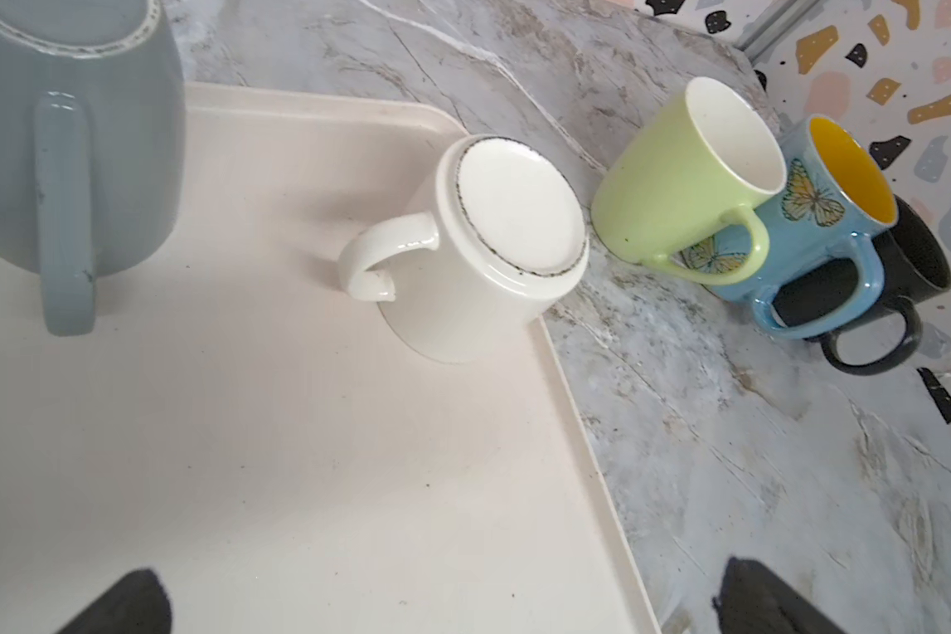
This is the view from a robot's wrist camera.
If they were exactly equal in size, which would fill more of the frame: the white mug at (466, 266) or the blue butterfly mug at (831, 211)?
the white mug

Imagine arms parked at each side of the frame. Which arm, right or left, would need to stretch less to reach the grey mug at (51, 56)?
left

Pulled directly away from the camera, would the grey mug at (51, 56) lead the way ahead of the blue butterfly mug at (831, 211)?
no

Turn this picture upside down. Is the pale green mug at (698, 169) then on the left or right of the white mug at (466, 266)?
left

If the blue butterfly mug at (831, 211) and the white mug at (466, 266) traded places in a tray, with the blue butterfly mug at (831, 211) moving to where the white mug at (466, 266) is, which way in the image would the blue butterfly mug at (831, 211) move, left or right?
left

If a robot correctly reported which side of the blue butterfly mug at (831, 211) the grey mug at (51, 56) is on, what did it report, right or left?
left

